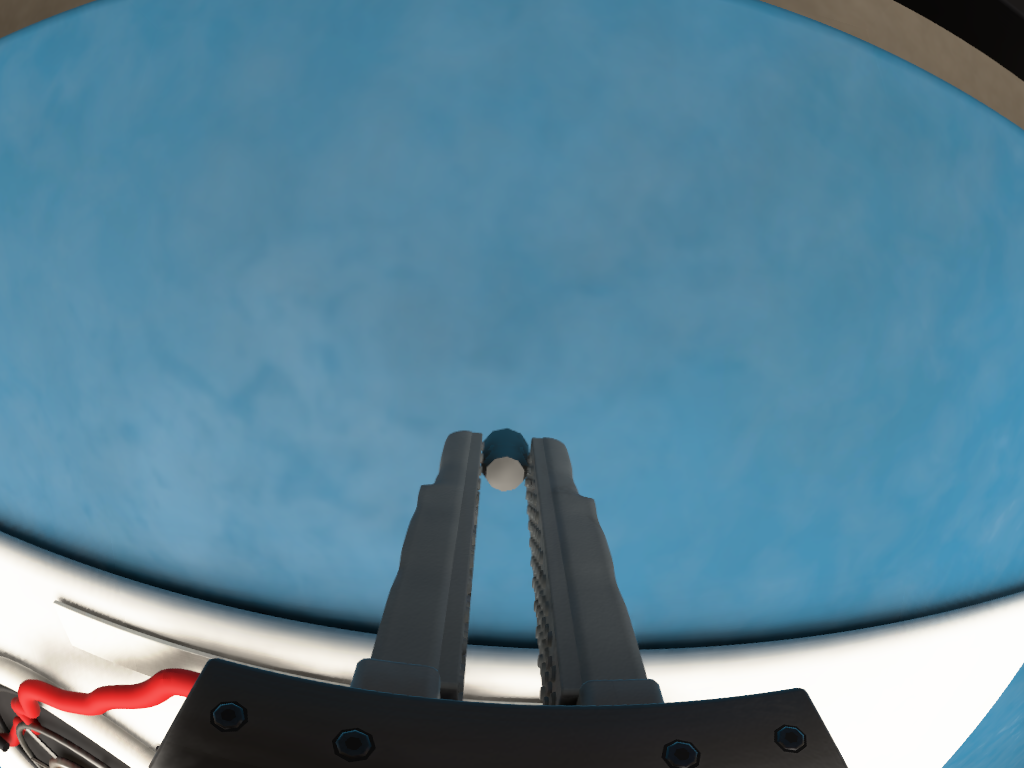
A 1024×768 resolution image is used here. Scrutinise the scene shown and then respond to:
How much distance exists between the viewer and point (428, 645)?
7.5 cm

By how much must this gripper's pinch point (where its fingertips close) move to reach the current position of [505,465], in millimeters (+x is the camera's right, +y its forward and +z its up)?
(0, -9, -1)

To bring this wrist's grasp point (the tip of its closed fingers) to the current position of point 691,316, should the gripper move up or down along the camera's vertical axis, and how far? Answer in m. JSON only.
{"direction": "up", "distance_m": 0.053}

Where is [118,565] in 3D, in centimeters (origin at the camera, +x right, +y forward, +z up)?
(-25.5, 25.8, -11.7)

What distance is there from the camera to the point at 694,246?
208 millimetres

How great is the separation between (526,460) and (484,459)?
0.043ft

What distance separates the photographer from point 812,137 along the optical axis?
0.192 metres

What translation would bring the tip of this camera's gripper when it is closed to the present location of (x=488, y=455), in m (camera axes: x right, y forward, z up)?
(-0.005, -0.006, 0.002)

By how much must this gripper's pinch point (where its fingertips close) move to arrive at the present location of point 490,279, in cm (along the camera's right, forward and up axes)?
(-0.7, 4.5, 6.7)

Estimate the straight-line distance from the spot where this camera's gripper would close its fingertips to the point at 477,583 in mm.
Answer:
121

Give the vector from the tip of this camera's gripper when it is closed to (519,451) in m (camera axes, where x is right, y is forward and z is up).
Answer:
(0.005, -0.006, 0.003)

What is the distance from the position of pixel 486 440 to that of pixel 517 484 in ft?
0.066

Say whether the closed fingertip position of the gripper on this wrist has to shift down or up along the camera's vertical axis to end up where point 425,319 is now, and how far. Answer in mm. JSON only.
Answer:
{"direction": "up", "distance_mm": 51}

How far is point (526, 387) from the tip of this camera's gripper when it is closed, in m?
0.064

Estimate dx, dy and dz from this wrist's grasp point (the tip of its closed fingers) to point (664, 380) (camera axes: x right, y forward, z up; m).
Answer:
(0.070, 0.059, 0.025)

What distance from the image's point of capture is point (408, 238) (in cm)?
20.6

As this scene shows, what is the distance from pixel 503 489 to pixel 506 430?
0.82 inches

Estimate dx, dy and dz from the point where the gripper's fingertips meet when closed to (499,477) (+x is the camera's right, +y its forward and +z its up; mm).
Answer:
(-2, -8, -5)

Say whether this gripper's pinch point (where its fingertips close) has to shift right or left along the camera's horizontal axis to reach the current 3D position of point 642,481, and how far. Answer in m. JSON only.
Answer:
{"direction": "right", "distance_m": 0.064}

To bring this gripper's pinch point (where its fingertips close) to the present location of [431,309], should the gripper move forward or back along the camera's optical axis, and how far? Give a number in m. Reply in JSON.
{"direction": "forward", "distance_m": 0.048}
